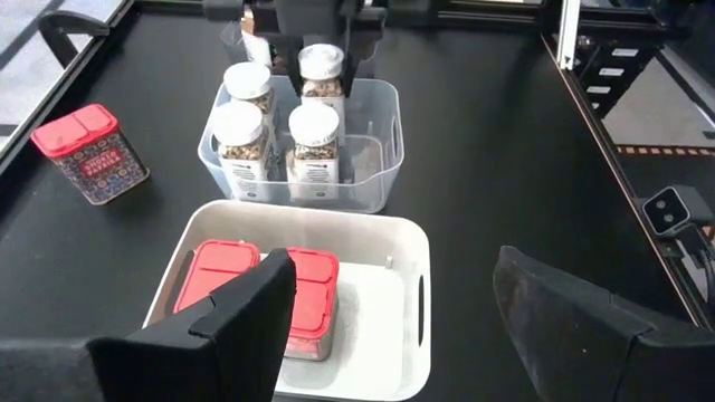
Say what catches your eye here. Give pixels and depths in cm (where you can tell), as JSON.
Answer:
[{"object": "clear rectangular plastic tray", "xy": [374, 168]}, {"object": "red cube-like box", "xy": [91, 153], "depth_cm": 34.9}]

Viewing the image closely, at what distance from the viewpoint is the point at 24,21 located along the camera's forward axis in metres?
2.036

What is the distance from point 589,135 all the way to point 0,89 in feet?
7.871

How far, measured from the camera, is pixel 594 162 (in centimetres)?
47.1

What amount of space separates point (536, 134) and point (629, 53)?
1.315 ft

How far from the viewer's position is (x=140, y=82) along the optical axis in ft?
1.693

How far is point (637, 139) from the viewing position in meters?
1.766

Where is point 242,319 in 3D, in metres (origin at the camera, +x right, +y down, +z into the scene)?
(-0.022, 0.022, 0.068)

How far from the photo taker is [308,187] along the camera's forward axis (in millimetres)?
356

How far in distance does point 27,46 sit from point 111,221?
231.2cm

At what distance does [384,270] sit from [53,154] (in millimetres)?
327

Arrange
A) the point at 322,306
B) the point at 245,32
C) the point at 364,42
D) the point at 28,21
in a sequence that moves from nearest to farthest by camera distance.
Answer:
the point at 322,306
the point at 364,42
the point at 245,32
the point at 28,21

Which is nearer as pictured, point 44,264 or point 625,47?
point 44,264

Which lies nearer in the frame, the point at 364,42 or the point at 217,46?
the point at 364,42

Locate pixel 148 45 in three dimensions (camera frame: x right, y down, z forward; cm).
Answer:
(-33.9, -25.4, 57.0)

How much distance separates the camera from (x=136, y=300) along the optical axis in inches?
13.08

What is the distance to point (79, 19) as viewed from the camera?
524 mm

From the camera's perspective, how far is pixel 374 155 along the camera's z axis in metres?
0.455
